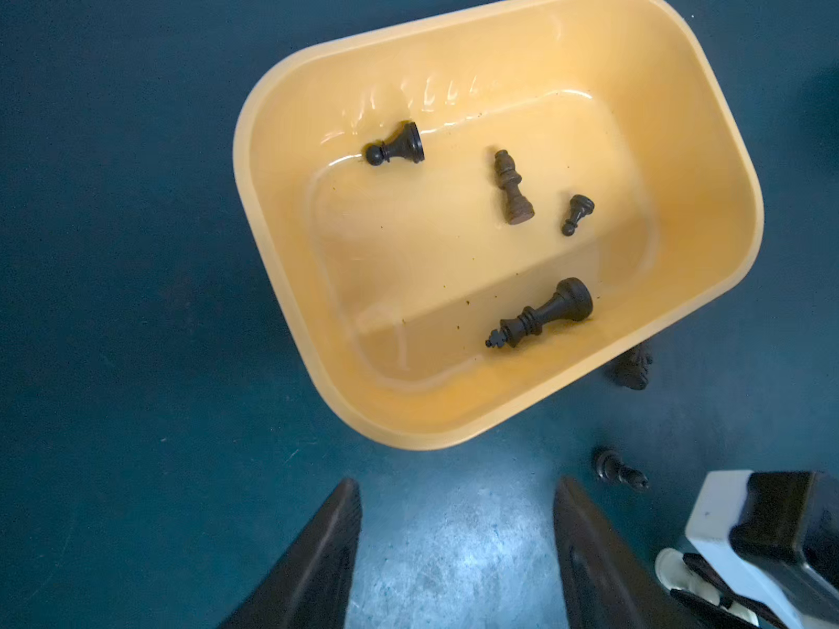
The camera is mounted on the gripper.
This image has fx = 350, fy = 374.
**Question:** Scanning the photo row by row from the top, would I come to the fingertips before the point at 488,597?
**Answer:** yes

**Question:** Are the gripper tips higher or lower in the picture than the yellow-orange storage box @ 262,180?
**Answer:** lower

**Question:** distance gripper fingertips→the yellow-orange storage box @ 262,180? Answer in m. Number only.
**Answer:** 0.134

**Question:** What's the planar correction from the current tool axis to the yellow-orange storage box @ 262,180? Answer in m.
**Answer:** left: 0.078; up: 0.066

